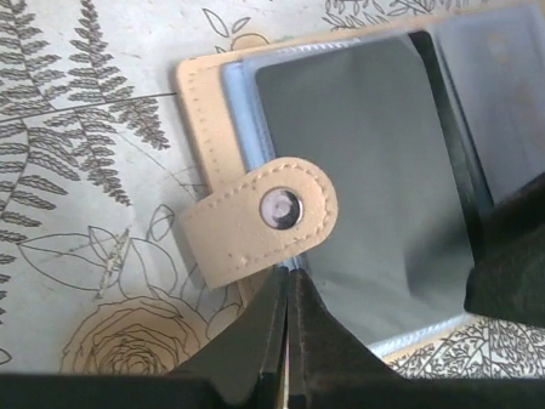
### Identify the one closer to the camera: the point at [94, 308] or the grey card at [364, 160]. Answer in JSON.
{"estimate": "point at [94, 308]"}

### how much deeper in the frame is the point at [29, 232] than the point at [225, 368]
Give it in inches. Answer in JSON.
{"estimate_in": 2.2}

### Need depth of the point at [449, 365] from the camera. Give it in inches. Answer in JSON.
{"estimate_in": 6.8}

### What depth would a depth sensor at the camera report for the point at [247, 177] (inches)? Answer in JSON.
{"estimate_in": 5.4}

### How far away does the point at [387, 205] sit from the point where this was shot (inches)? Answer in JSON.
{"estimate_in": 6.3}

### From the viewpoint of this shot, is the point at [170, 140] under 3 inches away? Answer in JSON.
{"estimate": false}

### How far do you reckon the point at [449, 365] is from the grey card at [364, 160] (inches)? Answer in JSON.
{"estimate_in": 3.0}

